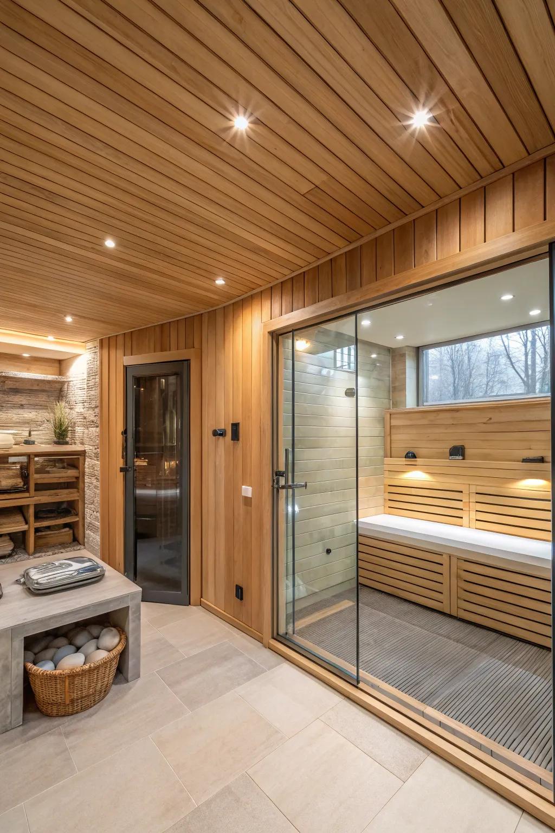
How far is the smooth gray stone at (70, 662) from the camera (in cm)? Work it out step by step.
Edge pixels: (56, 665), (85, 658)
Physical size ≈ 16.4 cm
Apparent size = √((85 - 56)² + (665 - 658)²) = 30 px
Focal length ≈ 410 px
Distance = focal length × physical size / apparent size = 410 × 16.4 / 30 = 224.1 cm
